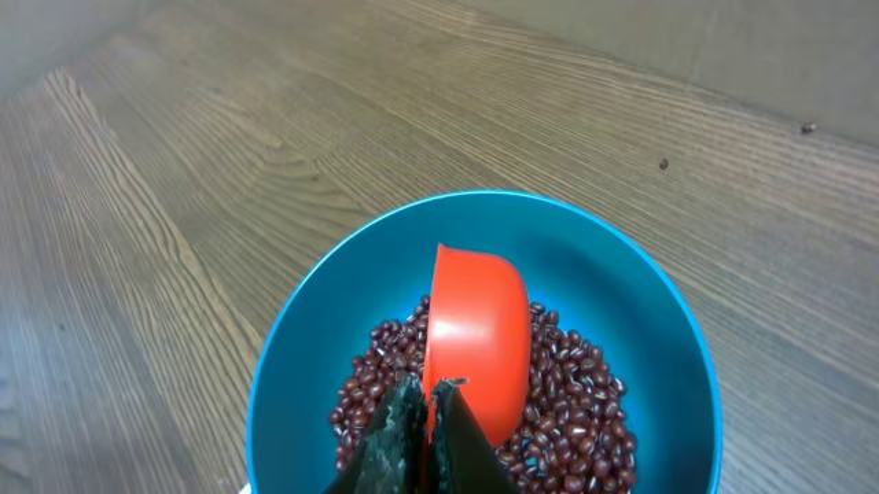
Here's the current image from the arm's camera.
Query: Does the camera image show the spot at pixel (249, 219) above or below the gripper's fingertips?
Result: In the camera image, the spot at pixel (249, 219) is above the gripper's fingertips.
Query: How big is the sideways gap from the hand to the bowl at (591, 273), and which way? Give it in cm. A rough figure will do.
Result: 7 centimetres to the right to line up with the bowl at (591, 273).
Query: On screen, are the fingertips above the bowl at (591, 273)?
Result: No.
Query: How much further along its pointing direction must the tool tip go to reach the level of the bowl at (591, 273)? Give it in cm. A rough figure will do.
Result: Estimated 10 centimetres.
